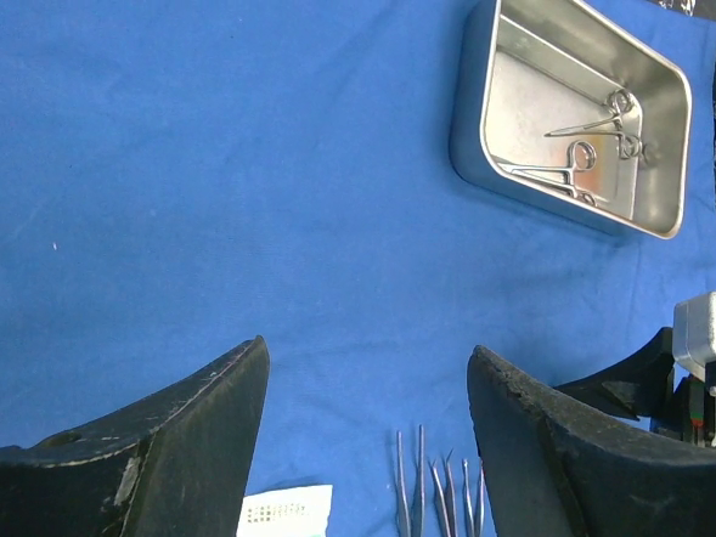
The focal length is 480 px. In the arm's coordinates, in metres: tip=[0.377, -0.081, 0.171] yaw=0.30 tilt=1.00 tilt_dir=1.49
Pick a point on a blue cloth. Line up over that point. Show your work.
Blue cloth: pixel (221, 173)
Spot straight below the gripper: (242, 333)
Error right in the image ≈ -0.013 m
Error up in the image ≈ 0.093 m
Image right, in the arm's axes = (cos(yaw), sin(yaw)) = (cos(0.30), sin(0.30)) = (0.955, 0.296)
Image up, in the arm's axes = (-sin(yaw), cos(yaw)) = (-0.296, 0.955)
Move = error right * image right + error up * image up = -0.013 * (0.955, 0.296) + 0.093 * (-0.296, 0.955) = (-0.040, 0.085) m
Target = tip + move = (0.377, -0.081) + (-0.040, 0.085) = (0.337, 0.004) m
Distance to move = sqrt((-0.040)^2 + 0.085^2) = 0.094 m
Lined up before the move (within 0.02 m)? 0.094 >= 0.02, so no
